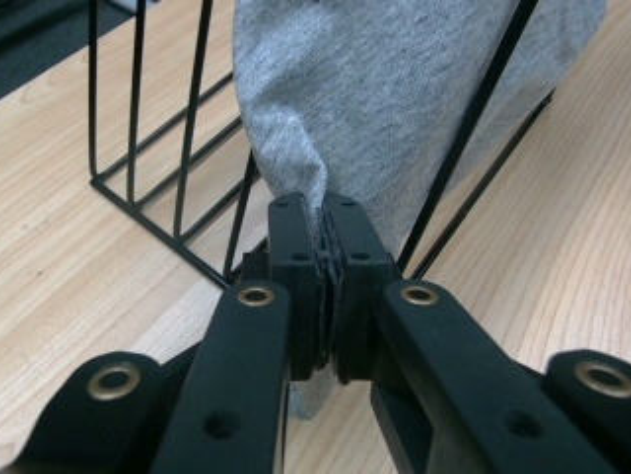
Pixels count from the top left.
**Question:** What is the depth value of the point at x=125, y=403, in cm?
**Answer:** ~5.4 centimetres

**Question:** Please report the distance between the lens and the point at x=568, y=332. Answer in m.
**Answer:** ~0.179 metres

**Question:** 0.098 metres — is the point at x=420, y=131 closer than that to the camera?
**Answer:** Nope

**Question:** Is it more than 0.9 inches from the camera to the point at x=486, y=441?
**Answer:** Yep

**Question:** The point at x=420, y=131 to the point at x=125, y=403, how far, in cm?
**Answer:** ~11.0 centimetres

